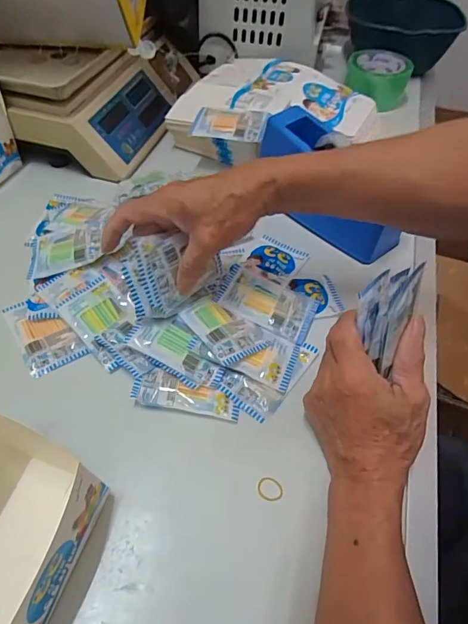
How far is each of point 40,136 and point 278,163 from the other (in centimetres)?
39.4

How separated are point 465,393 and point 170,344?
29.68 inches

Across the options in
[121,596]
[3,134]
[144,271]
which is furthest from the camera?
[3,134]

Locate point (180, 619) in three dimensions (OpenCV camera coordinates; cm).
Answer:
(-3.9, 22.4, 26.9)

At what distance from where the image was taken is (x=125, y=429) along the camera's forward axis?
1.167 feet

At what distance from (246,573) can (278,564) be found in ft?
0.084

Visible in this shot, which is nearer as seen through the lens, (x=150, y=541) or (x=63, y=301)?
(x=150, y=541)

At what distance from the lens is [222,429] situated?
362 millimetres

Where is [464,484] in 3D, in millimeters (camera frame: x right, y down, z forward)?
(238, 185, 434)

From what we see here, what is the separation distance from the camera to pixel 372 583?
0.245m

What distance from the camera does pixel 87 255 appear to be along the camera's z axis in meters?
0.453

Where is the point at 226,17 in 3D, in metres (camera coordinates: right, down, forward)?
(-0.022, -0.534, 0.837)

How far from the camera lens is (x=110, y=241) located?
0.382 meters

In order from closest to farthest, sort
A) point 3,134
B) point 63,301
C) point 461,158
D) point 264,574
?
point 264,574 < point 461,158 < point 63,301 < point 3,134

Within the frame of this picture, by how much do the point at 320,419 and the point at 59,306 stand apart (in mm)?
288

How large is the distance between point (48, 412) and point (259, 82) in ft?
1.886

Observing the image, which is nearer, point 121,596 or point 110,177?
point 121,596

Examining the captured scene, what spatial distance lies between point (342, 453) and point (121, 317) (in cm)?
24.7

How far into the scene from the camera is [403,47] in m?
0.830

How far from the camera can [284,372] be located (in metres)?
0.398

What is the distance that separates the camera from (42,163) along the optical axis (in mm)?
618

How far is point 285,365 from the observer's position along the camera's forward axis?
402 millimetres

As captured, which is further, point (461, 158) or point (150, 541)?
point (461, 158)
